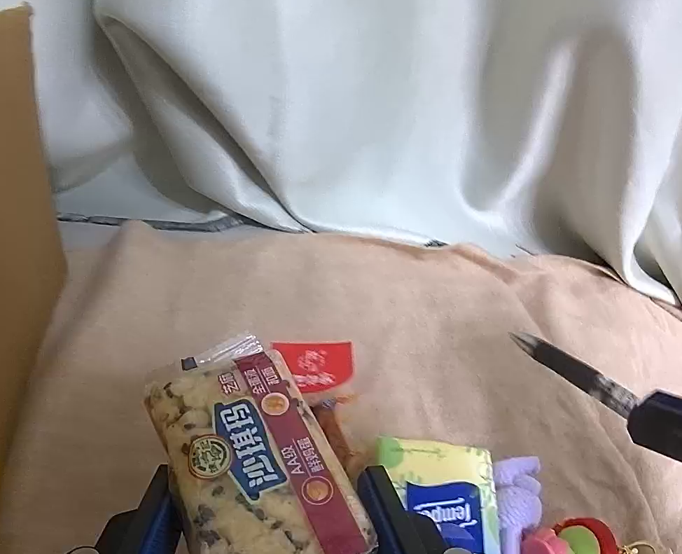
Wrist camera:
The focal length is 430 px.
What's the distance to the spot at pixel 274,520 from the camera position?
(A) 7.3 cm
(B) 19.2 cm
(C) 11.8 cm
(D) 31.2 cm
A

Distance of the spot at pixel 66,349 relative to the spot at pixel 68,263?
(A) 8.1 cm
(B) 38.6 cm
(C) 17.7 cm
A

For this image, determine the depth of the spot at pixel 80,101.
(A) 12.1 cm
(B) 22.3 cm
B

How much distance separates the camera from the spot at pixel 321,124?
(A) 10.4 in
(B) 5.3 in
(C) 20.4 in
A

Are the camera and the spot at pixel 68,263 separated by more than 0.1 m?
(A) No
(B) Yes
B

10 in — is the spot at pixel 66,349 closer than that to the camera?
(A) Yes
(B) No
A

